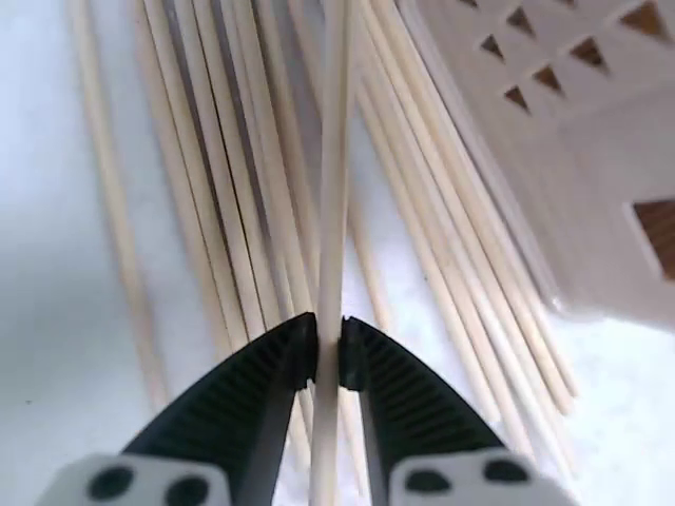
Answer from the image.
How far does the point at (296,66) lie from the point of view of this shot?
15 centimetres
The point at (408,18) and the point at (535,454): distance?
16 centimetres
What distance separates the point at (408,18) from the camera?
16 centimetres
